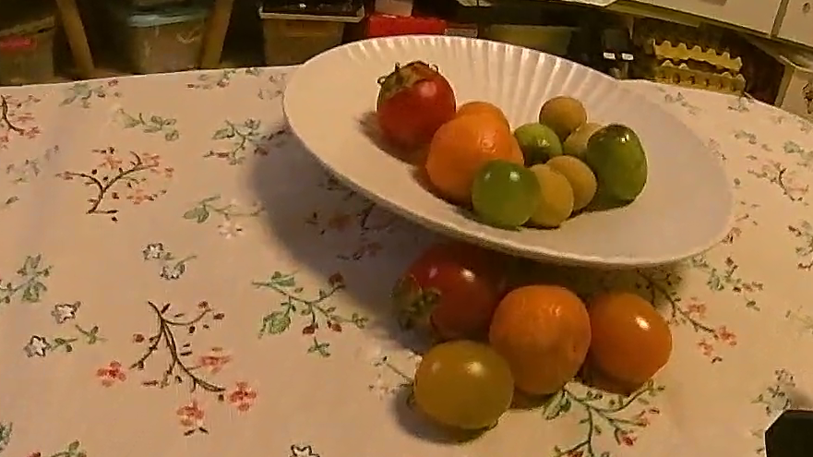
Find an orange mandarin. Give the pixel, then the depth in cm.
(539, 339), 21 cm
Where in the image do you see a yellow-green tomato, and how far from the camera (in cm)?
(463, 385), 21 cm
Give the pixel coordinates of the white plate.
(352, 134)
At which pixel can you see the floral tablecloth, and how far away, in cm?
(2, 291), 24 cm
